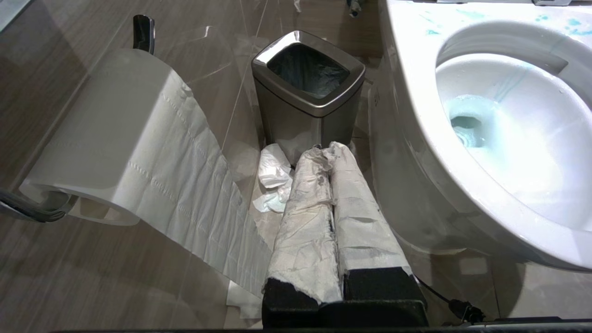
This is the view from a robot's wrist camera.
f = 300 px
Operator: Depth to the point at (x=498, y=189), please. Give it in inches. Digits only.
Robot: 14.3
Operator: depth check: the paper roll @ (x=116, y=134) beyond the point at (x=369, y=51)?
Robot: No.
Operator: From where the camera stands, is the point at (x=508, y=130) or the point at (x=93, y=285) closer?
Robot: point at (x=93, y=285)
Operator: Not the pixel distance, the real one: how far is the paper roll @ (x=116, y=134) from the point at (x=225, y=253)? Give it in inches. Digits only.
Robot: 7.2
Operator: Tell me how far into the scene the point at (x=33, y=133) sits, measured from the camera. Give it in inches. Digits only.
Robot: 8.1
